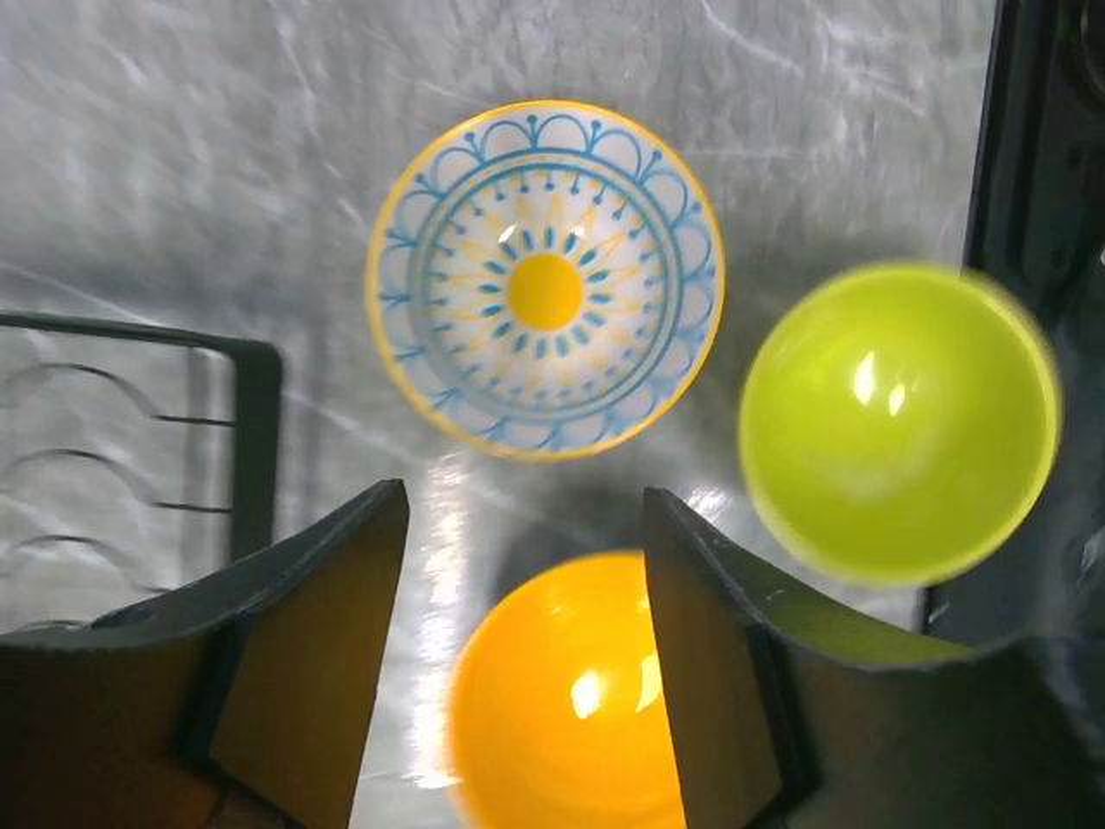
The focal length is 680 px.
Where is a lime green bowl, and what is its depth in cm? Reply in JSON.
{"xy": [900, 418], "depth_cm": 26.7}
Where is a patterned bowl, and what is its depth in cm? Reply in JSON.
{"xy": [546, 259], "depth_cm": 27.7}
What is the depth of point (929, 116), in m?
0.280
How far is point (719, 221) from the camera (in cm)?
28.4
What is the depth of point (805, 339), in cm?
24.9
